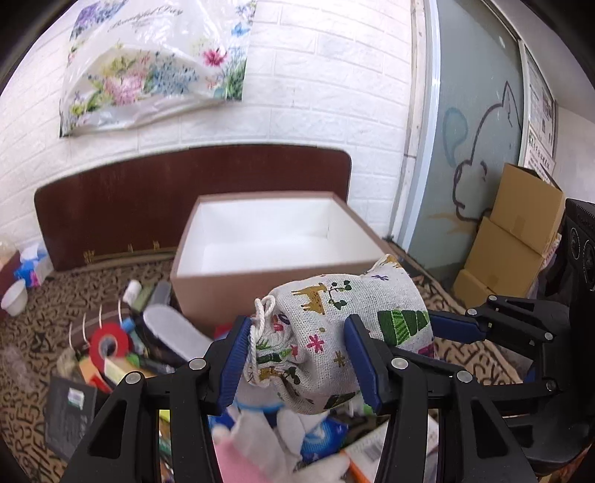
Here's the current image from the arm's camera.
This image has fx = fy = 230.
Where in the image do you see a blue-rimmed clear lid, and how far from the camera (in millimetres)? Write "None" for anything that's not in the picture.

None

I'm wondering how far pixel (308,187) is from pixel (449,383).

Approximately 470 mm.

Give a pixel on the open brown box, and its distance along the optical axis in millimetres. Write "None" for anything that's not in the picture.

(260,237), 500 mm

Is pixel (213,375) nearer than 39 mm to the camera or not?

No.

Give a pixel on the white brick wall, and its distance along the optical axis in millimetres. Write "None" for anything that's not in the picture.

(316,93), 414 mm

